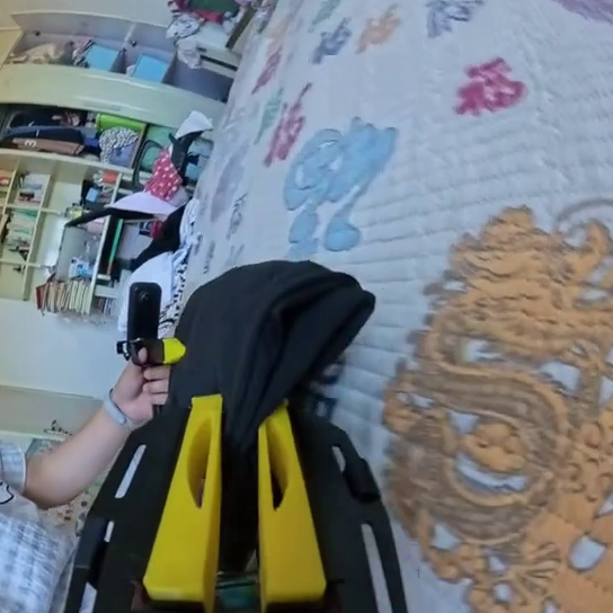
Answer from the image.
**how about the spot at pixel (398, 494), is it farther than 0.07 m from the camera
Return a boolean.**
true

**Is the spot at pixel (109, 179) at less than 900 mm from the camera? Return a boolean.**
false

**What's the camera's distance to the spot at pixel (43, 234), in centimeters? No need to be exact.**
220 cm

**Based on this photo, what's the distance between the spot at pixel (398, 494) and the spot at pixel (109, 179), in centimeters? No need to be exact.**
277 cm

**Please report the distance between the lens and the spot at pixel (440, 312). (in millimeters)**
152 mm

